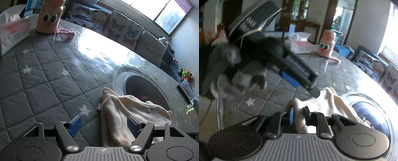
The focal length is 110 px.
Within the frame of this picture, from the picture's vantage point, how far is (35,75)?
196mm

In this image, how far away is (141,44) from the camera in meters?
1.730

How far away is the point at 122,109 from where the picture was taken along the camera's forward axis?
0.205 m

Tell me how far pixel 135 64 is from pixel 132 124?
39.7cm

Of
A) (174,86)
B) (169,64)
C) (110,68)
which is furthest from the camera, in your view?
(169,64)

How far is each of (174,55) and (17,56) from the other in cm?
281.6

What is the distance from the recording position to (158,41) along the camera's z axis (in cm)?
169.3

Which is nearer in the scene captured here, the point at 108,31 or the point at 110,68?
the point at 110,68

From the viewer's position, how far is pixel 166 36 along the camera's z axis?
233.7cm

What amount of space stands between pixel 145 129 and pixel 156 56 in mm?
2035

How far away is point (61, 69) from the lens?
0.240m

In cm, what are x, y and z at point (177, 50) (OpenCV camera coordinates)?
(185.5, -79.8, 206.5)

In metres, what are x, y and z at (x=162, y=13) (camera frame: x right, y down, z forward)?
(1.578, -1.795, 2.034)

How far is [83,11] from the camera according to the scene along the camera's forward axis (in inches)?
54.59

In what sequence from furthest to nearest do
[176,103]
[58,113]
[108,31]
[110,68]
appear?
[108,31], [176,103], [110,68], [58,113]

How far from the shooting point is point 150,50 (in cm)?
173.9

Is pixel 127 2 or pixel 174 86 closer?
pixel 174 86

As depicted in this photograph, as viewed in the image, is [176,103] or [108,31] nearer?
[176,103]

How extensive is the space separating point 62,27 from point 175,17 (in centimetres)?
310.6

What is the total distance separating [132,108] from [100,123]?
0.284 feet

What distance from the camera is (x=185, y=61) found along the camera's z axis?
5.736 feet

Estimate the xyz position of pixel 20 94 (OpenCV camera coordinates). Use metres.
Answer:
(-0.140, 0.021, 0.153)

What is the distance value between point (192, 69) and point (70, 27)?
2.225 meters
